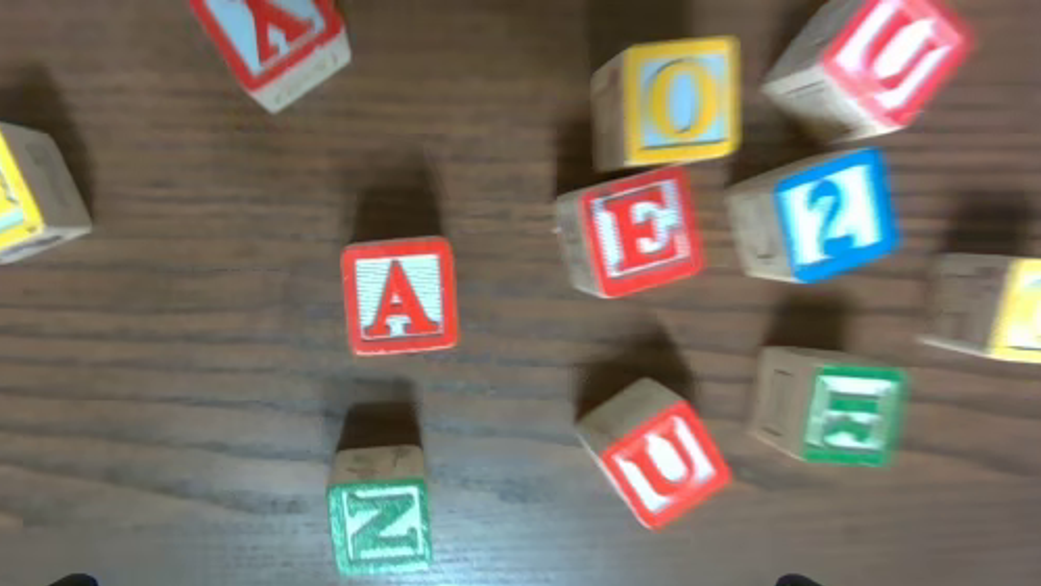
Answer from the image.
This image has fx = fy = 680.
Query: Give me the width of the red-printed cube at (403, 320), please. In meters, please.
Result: 0.030m
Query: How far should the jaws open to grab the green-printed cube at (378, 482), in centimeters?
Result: 2.8cm
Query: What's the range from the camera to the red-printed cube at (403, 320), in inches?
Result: 7.3in
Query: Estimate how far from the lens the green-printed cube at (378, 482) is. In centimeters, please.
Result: 19.6cm
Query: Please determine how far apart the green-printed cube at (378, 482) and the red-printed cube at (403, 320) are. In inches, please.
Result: 1.9in
